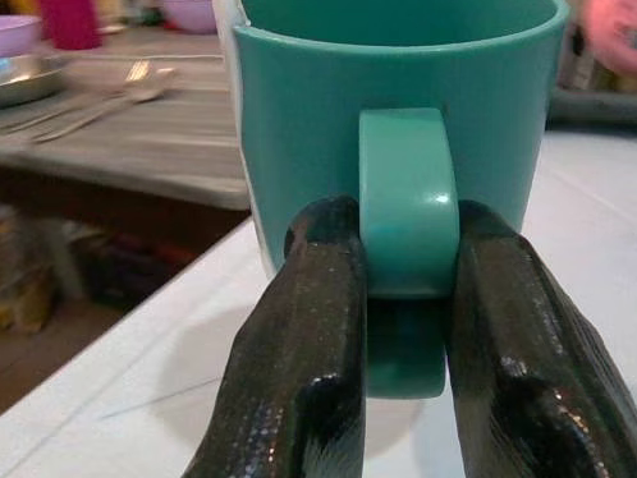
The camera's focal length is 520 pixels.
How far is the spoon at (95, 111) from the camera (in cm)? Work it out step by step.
Physical span: about 17.0 cm
Edge pixels: (31, 141), (174, 76)
Span in pixels = sqrt((174 - 31)^2 + (141 - 76)^2) = 157 px
Depth = focal length * physical span / span in pixels = 520 * 17.0 / 157 = 56.3 cm
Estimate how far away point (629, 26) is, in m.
0.47
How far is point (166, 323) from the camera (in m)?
0.24
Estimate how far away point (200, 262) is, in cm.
28.7
